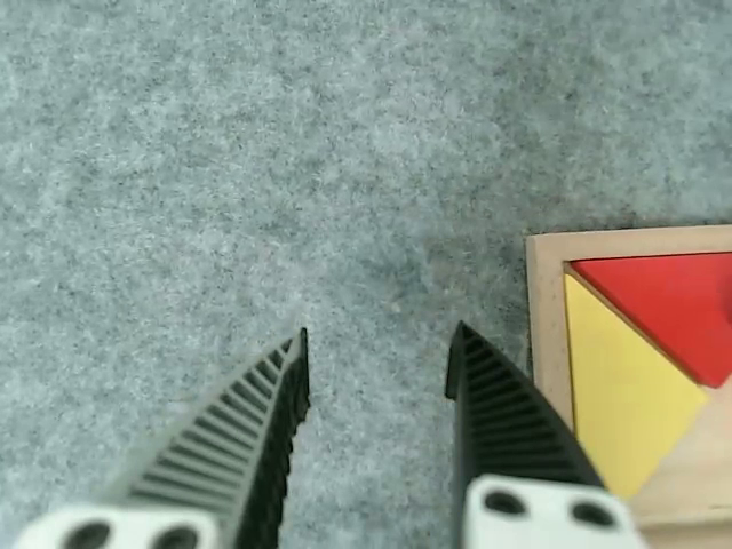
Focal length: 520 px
**Is point (655, 153) less than 40 centimetres out from the lens?**
Yes

**From point (364, 132), how far is point (689, 264), in centimetres? Tell me briefly.**
The distance is about 12.6 centimetres.

**Estimate the real-world distance between point (183, 84) and point (655, 153). I need it in centimetres. Tell me briefly.**
Best guess: 17.7 centimetres.

**How far is it from point (676, 221) over to point (30, 504), in centimetres? Tell me briefly.**
It's about 25.7 centimetres.

**Does point (676, 221) fall at a range of less than 10 centimetres from the camera?**
No

**Tell me how far into the scene point (30, 504) sits, measured from the camera. I need it in centimetres. Tell me briefly.**
About 18.2 centimetres from the camera.

**Guess how far point (689, 264) is from the lens. I need it in centimetres. Tell me briefly.**
Its depth is about 18.5 centimetres.

